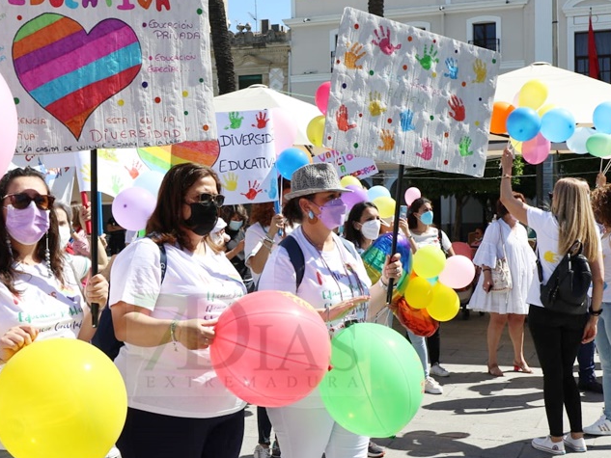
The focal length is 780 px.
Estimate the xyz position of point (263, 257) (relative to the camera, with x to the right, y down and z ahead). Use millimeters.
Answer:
(-305, 208, 5612)

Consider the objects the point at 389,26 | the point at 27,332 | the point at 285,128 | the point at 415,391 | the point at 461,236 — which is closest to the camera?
the point at 27,332

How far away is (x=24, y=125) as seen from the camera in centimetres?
301

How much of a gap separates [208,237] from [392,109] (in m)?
1.46

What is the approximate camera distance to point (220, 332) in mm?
2725

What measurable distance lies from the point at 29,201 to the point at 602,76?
29.4 metres

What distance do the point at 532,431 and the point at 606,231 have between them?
64.8 inches

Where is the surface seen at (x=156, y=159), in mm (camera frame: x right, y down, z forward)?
(-1292, -604, 6809)

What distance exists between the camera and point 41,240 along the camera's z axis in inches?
115

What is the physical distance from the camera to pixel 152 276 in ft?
9.33

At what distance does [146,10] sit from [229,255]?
10.4ft

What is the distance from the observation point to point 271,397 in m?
2.77

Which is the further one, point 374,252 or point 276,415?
point 374,252

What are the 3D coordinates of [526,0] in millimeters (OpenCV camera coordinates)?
(8297, -8586, 29269)

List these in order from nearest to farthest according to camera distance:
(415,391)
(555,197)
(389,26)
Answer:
1. (415,391)
2. (389,26)
3. (555,197)

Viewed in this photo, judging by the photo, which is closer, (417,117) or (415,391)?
(415,391)

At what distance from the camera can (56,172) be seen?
8.42m

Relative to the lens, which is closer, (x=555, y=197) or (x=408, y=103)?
(x=408, y=103)

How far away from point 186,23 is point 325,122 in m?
0.94

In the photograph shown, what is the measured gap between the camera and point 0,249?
8.96ft

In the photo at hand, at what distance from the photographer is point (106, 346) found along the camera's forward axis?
330 cm

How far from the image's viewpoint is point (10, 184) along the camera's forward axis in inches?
111

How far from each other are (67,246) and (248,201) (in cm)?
142
